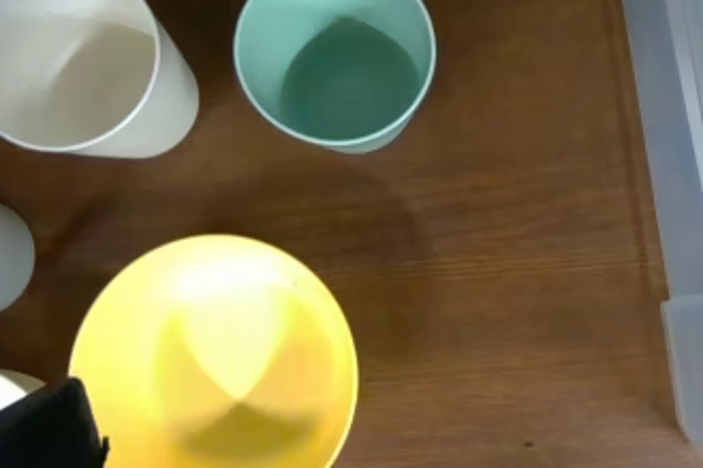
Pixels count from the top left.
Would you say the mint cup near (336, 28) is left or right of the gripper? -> left
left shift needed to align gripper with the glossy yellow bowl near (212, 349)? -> yes
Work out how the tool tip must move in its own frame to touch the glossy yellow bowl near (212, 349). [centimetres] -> 10.6 centimeters to the left / 15.1 centimeters down / 18.8 centimeters forward
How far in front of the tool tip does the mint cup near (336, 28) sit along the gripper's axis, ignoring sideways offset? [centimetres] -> 26.2 centimeters
